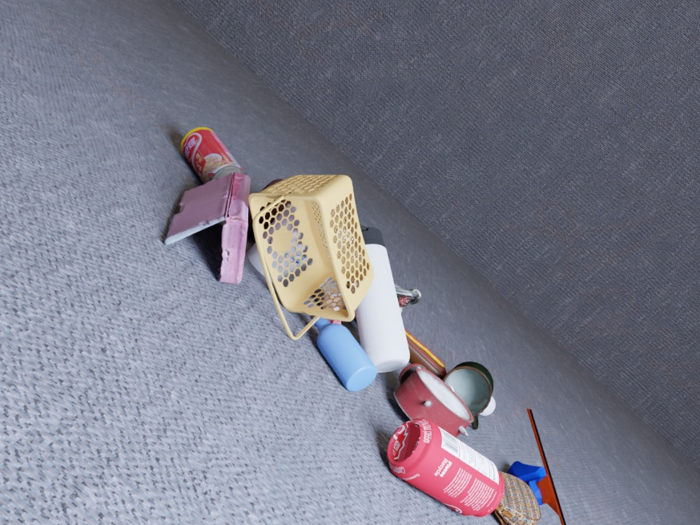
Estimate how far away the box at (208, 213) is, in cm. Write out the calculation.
Endpoints: (233, 172), (232, 283)
Actual size ≈ 15.2 cm
Size in pixels = √((233 - 232)² + (283 - 172)²) = 111 px
Focal length ≈ 730 px
Depth = focal length · actual size / size in pixels = 730 · 15.2 / 111 = 100.0 cm
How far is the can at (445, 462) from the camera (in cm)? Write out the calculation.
Endpoints: (391, 436), (500, 500)
Actual size ≈ 15.1 cm
Size in pixels = √((500 - 391)² + (500 - 436)²) = 126 px
Depth = focal length · actual size / size in pixels = 730 · 15.1 / 126 = 87.5 cm
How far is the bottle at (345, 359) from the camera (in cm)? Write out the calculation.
Endpoints: (319, 318), (366, 387)
Actual size ≈ 11.2 cm
Size in pixels = √((366 - 319)² + (387 - 318)²) = 83 px
Depth = focal length · actual size / size in pixels = 730 · 11.2 / 83 = 98.5 cm
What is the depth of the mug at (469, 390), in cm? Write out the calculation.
Endpoints: (459, 363), (489, 413)
Actual size ≈ 9.9 cm
Size in pixels = √((489 - 459)² + (413 - 363)²) = 58 px
Depth = focal length · actual size / size in pixels = 730 · 9.9 / 58 = 124.6 cm
